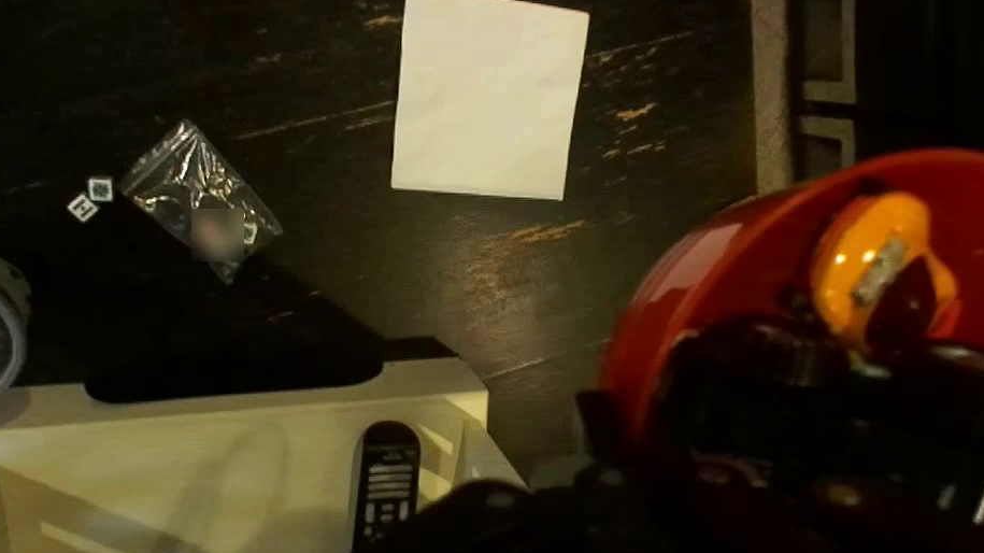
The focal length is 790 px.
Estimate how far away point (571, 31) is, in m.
0.712
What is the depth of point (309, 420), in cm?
69.1
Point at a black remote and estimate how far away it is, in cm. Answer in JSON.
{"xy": [388, 449], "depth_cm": 69.3}
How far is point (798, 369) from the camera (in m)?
0.163
